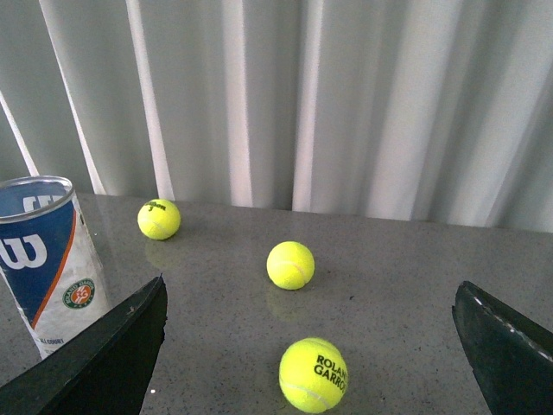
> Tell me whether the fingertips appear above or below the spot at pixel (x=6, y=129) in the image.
Below
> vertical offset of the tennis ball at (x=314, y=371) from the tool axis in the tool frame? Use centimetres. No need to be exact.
Down 21 cm
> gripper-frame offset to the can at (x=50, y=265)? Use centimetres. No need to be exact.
Left 18 cm, then down 10 cm, then forward 13 cm
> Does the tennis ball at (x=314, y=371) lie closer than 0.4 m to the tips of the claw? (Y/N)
Y
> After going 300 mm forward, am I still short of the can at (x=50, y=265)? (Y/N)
N
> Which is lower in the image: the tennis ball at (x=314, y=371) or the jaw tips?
The tennis ball at (x=314, y=371)
